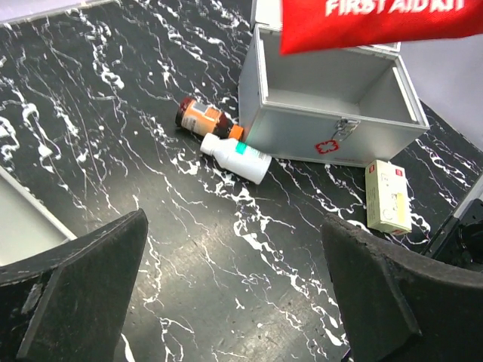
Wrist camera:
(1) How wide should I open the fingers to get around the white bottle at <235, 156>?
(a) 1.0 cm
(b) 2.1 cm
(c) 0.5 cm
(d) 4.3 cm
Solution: d
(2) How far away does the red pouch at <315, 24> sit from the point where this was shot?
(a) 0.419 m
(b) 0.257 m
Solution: b
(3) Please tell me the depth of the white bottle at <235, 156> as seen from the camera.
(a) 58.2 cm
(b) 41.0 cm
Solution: b
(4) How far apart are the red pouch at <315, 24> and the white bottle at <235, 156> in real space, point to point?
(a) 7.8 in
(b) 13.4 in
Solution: a
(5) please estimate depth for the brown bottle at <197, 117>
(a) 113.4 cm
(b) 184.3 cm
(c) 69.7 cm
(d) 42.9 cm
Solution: d
